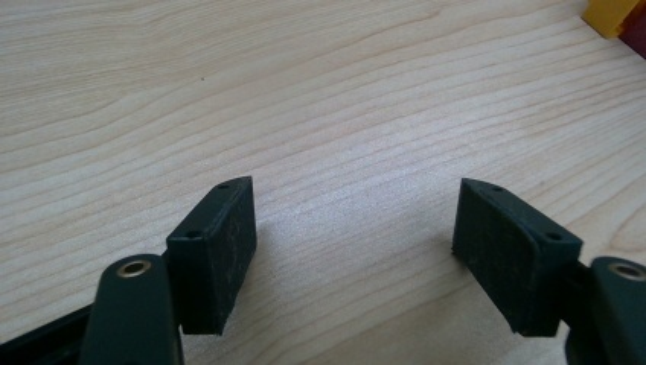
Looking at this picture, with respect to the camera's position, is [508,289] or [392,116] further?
[392,116]

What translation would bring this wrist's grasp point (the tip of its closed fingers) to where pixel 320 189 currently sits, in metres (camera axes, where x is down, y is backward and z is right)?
(-0.005, -0.003, -0.011)

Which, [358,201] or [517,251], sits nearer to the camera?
[517,251]

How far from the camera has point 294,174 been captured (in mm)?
120

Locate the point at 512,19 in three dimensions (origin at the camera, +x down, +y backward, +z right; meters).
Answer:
(-0.083, -0.166, 0.096)

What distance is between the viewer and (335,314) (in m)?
0.10

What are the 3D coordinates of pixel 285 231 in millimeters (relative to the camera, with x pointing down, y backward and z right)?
(16, -109, -12)

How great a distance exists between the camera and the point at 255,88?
0.14 m

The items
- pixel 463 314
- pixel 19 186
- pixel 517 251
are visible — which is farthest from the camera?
pixel 19 186

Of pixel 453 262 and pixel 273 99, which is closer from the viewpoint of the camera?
pixel 453 262

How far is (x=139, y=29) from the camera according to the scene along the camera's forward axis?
16.0cm

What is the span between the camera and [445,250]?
0.11 m

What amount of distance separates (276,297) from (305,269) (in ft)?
0.04

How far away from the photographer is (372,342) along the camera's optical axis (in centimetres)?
9.2

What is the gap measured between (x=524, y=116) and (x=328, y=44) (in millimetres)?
91

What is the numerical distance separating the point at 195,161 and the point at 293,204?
0.134ft

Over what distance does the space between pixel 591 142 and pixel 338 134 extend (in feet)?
0.32

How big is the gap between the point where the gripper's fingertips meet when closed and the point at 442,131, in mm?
49

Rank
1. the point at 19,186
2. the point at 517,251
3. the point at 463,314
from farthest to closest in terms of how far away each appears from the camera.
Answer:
the point at 19,186, the point at 463,314, the point at 517,251

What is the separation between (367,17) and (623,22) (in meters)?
0.12

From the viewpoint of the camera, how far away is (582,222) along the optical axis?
110 mm

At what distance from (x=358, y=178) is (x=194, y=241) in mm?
68

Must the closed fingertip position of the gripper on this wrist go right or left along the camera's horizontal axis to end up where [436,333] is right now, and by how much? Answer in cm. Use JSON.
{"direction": "right", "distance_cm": 2.3}

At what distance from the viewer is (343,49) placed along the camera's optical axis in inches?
6.05

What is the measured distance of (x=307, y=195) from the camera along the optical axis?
0.12m

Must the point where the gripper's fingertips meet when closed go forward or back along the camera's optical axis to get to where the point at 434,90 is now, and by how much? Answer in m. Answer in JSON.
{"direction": "forward", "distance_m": 0.027}

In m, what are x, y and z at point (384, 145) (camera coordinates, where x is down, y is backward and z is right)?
(-0.014, -0.126, 0.023)
